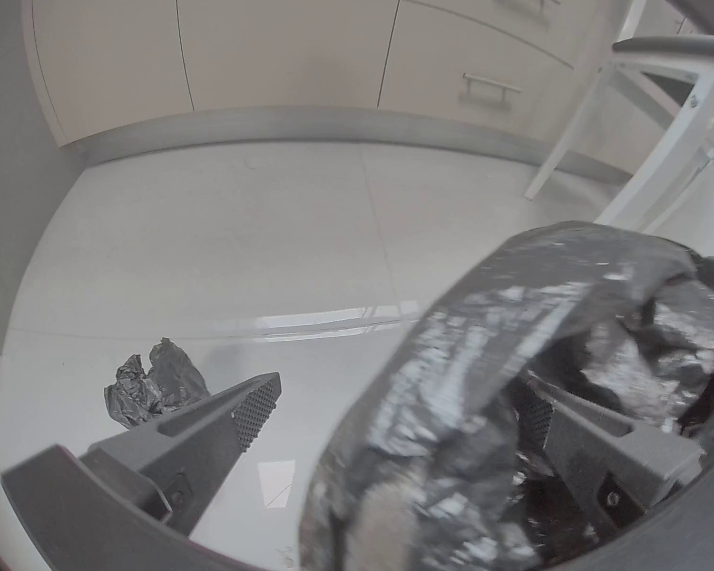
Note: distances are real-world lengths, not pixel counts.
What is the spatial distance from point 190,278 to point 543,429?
0.413 meters

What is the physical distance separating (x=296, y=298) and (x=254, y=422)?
10.17 inches

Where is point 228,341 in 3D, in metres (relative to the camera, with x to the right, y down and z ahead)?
(-0.163, 0.073, 0.298)

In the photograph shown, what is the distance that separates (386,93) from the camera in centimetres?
40.2

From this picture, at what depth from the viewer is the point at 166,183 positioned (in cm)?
42.2

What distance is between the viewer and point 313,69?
34.9 centimetres

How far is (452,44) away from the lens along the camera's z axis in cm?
30.7

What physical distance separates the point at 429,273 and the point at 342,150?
0.366m

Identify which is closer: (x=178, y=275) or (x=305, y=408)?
(x=305, y=408)

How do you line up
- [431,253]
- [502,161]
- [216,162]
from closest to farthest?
[431,253], [216,162], [502,161]

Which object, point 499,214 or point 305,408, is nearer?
point 305,408

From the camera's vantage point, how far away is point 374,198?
0.452 meters

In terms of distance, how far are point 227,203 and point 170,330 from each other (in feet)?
0.778

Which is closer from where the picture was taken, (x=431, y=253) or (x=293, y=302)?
(x=293, y=302)

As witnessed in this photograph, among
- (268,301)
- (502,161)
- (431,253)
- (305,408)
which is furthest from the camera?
(502,161)

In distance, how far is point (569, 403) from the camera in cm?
5.9

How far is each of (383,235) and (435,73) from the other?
0.351m

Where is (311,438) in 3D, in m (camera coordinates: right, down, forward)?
(-0.054, 0.170, 0.255)

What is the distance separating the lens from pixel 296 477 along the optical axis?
0.758 ft

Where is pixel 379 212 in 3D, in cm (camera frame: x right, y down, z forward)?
(3.9, -13.1, 43.3)

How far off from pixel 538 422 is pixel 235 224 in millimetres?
443

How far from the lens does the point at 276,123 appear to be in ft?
1.596

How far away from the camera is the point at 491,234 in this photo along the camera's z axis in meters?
0.439
